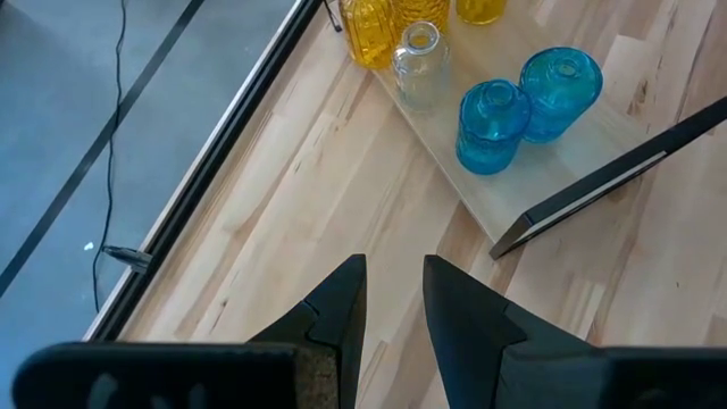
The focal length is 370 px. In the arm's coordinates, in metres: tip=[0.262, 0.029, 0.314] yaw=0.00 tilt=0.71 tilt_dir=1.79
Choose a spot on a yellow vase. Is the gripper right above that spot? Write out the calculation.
Yellow vase: pixel (375, 57)
Spot straight below the gripper: (431, 321)
Error right in the image ≈ -0.045 m
Error up in the image ≈ 0.306 m
Image right, in the arm's axes = (cos(yaw), sin(yaw)) = (cos(0.00), sin(0.00)) = (1.000, 0.000)
Image up, in the arm's axes = (-sin(yaw), cos(yaw)) = (0.000, 1.000)
Move = error right × image right + error up × image up = -0.045 × (1.000, 0.000) + 0.306 × (0.000, 1.000) = (-0.045, 0.306) m
Goal = tip + move = (0.262, 0.029) + (-0.045, 0.306) = (0.217, 0.335) m
Length of the move = √((-0.045)² + 0.306²) = 0.309 m
Lined up (within 0.02 m)? 0.309 ≥ 0.02, so no
